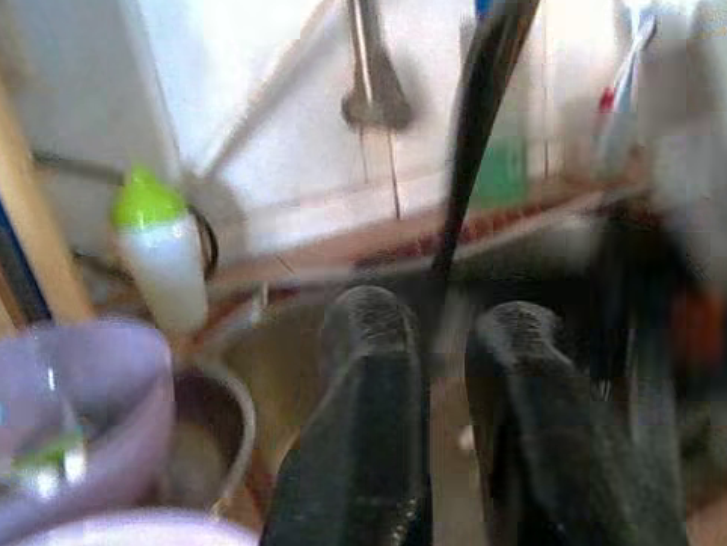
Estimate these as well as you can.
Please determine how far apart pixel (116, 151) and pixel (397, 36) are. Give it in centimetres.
25.8
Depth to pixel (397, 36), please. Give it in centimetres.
55.3
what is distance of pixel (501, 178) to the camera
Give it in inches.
23.0
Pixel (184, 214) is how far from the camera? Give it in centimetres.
42.2
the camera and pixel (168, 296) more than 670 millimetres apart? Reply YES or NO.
NO
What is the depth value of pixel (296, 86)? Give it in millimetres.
527
